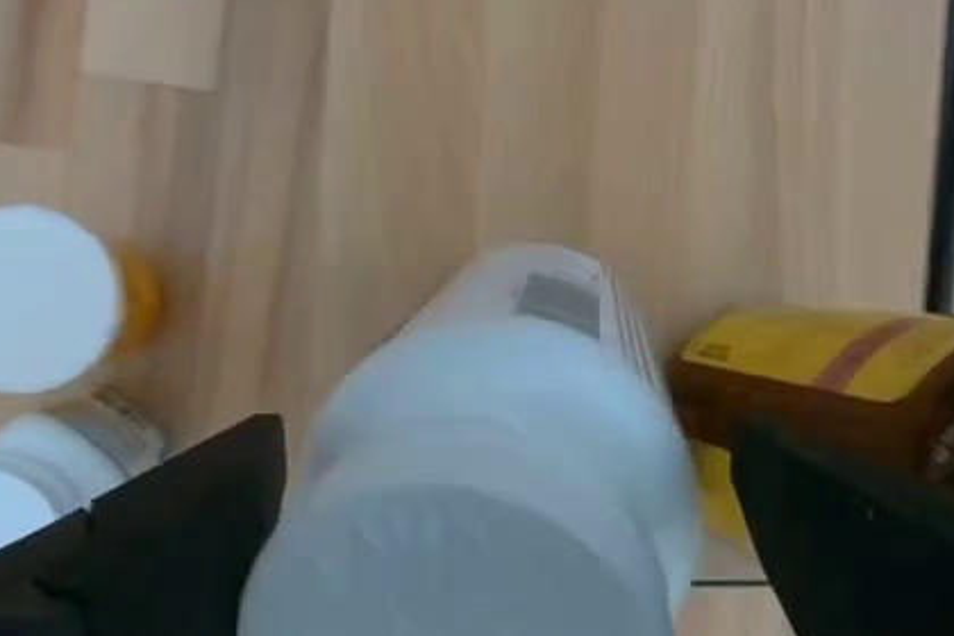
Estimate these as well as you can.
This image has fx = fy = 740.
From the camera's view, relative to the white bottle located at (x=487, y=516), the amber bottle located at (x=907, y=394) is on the right.
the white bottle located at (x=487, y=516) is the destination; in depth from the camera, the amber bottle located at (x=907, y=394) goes closer
